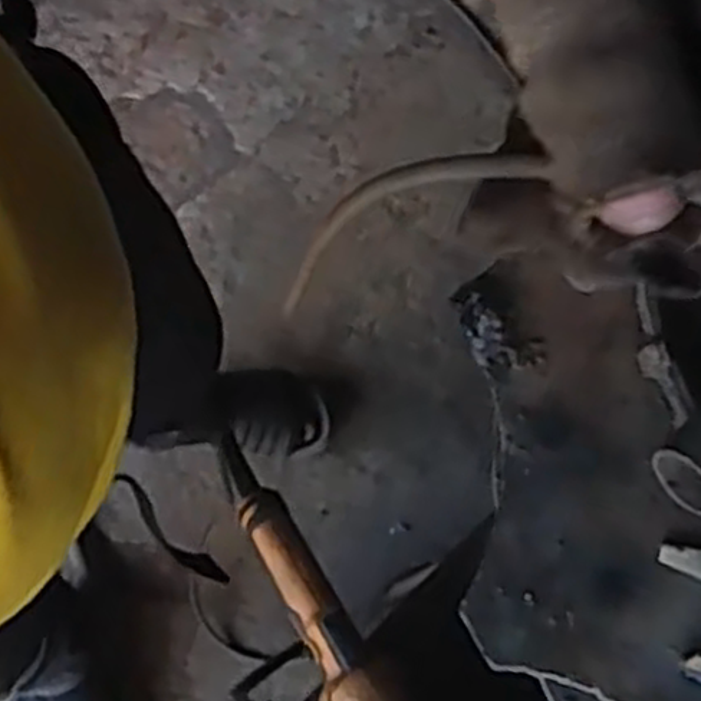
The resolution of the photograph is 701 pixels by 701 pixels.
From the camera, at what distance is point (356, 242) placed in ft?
4.538

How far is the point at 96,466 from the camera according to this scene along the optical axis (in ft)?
1.179

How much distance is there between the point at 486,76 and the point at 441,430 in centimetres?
51.6

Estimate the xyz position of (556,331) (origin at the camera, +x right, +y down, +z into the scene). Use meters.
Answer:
(0.087, -0.008, 0.443)

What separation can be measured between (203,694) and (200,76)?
2.622 ft

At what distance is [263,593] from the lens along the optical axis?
3.997 feet

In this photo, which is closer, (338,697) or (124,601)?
(338,697)

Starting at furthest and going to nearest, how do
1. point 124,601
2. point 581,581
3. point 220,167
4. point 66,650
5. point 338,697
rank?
point 220,167
point 124,601
point 66,650
point 338,697
point 581,581

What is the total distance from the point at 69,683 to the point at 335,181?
69.2 centimetres

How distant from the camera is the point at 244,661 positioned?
1.190 m

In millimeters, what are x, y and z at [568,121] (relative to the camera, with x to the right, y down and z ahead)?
(38, -40, 184)

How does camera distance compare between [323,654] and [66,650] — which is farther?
[66,650]

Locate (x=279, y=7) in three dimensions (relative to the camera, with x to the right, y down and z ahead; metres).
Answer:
(-0.100, -0.483, 1.501)

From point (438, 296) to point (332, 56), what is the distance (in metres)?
0.391

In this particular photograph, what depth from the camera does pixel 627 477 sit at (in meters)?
0.429

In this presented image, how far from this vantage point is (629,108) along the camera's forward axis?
17.8 centimetres

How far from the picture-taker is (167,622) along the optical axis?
121.3cm

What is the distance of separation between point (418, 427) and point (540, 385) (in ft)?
2.839

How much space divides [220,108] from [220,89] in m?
0.030

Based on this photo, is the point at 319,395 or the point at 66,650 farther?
the point at 319,395

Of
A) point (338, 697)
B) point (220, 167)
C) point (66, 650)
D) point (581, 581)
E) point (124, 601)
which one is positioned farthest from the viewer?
point (220, 167)

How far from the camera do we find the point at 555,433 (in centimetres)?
43.1

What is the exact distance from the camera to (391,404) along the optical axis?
1314 mm
